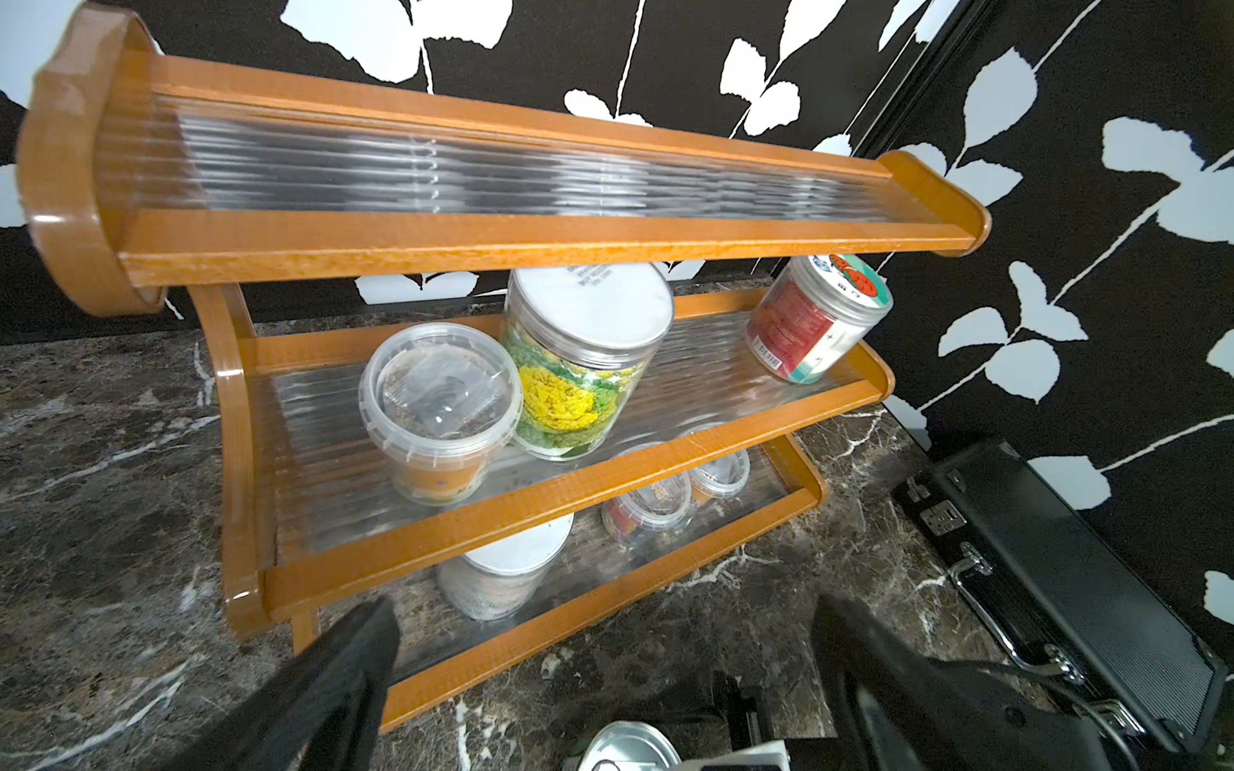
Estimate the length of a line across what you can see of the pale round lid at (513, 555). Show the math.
True size ≈ 5.3 cm
Edges: (481, 568), (567, 535)
Apparent size = sqrt((567 - 481)^2 + (568 - 535)^2) = 92 px
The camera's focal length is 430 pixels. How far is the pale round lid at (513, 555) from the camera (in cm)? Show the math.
Depth = focal length * true size / apparent size = 430 * 5.3 / 92 = 24.8 cm
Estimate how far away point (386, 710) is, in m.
0.268
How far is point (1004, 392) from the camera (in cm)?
61.5
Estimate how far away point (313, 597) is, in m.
0.180
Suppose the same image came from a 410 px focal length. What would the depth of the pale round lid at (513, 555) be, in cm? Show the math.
Depth = focal length * true size / apparent size = 410 * 5.3 / 92 = 23.6 cm
